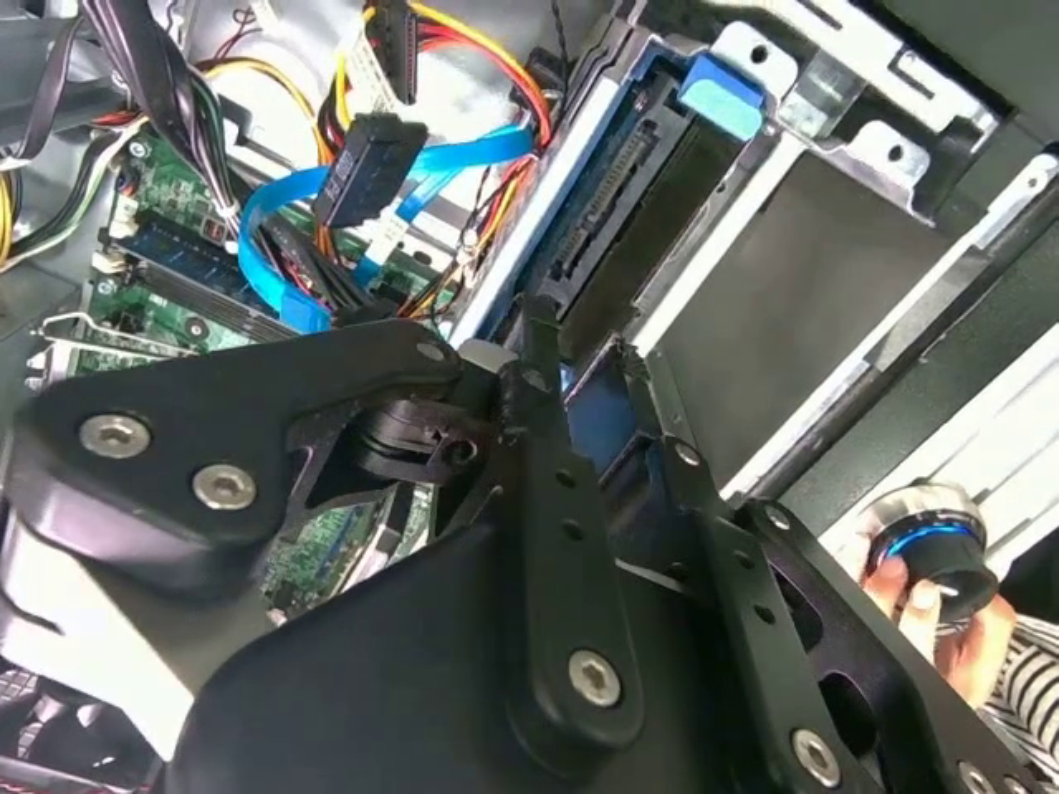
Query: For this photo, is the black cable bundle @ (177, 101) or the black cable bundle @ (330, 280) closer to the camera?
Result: the black cable bundle @ (177, 101)
